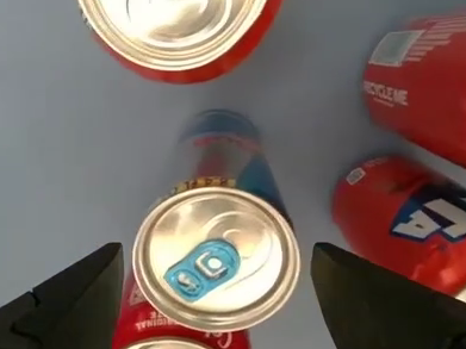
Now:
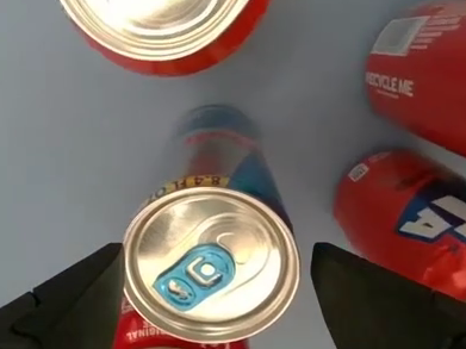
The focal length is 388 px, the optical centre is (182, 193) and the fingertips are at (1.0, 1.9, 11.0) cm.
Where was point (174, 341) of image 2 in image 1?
[181, 330]
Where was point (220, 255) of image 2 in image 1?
[227, 250]
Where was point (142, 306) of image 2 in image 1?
[153, 297]
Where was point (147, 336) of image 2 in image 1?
[154, 326]
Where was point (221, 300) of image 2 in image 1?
[225, 292]
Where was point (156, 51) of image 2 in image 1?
[171, 62]
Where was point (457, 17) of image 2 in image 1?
[447, 33]
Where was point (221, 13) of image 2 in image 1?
[231, 28]
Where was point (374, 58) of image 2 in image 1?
[372, 68]
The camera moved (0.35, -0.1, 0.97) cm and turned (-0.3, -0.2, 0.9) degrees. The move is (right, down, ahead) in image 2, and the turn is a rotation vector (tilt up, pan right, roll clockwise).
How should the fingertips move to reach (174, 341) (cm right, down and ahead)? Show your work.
Match in image 1: (181, 330)
Lens distortion: small
Without the rotation = (181, 330) rotated by (0.3, 0.2, -0.9) degrees = (184, 328)
Parallax in y = 328 - 341 = -13 px
Pixels from centre = 328 - 193 = 135 px
Depth = (focal length * move down - pixels from centre * move ahead) / parallax = (388 * (-0.1) - 135 * 0.97) / (-13) = (-38.8 - 130.95) / (-13) = -169.75 / (-13) = 13.1 cm
Right of the camera = (x - centre x) * depth / focal length = (174 - 182) * 13.1 / 388 = -0.3 cm
Down from the camera = (y - centre y) * depth / focal length = (341 - 193) * 13.1 / 388 = 5.0 cm
From the fingertips = (right, down, depth) - fingertips = (-0.3, 5.0, 13.1) - (1.0, 1.9, 11.0) = (-1.3, 3.1, 2.1) cm
Would the fingertips close on that exact spot? no
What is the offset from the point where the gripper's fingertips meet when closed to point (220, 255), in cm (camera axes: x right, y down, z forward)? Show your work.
Match in image 1: (227, 250)
Lens distortion: small
Without the rotation = (227, 250) rotated by (0.3, 0.2, -0.9) degrees = (229, 247)
Parallax in x = 229 - 220 = 9 px, too small to triangulate
Depth by eye: about 10.8 cm
Right of the camera = (x - centre x) * depth / focal length = (220 - 182) * 10.8 / 388 = 1.1 cm
Down from the camera = (y - centre y) * depth / focal length = (255 - 193) * 10.8 / 388 = 1.7 cm
From the fingertips = (right, down, depth) - fingertips = (1.1, 1.7, 10.8) - (1.0, 1.9, 11.0) = (0.1, -0.2, -0.2) cm
Would the fingertips close on that exact spot? yes
